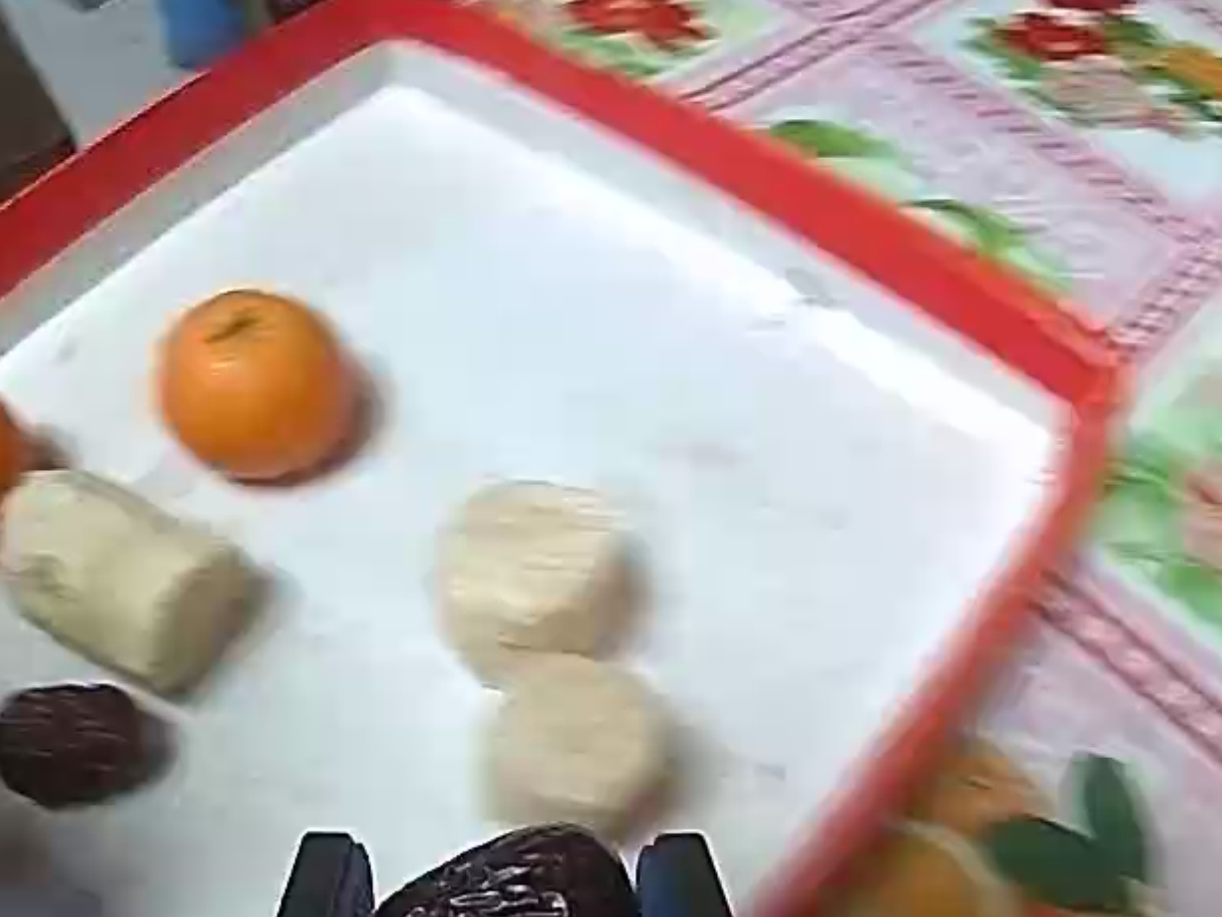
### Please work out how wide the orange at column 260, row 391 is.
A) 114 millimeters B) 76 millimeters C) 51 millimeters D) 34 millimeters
D

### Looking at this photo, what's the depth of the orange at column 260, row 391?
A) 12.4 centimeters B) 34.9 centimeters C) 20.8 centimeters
C

